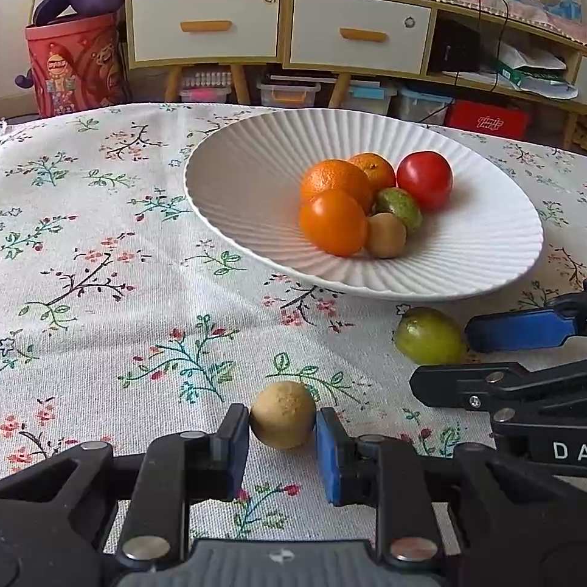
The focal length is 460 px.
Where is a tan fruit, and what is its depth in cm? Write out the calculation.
Pixel: (283, 413)
Endpoints: (283, 381), (283, 451)
Size in pixels = 451 - 381 = 70 px
Physical size ~ 2.5 cm
Distance from the camera = focal length * physical size / size in pixels = 460 * 2.5 / 70 = 16.4 cm
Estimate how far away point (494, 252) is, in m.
0.226
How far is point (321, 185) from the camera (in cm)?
24.4
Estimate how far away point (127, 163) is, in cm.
32.2
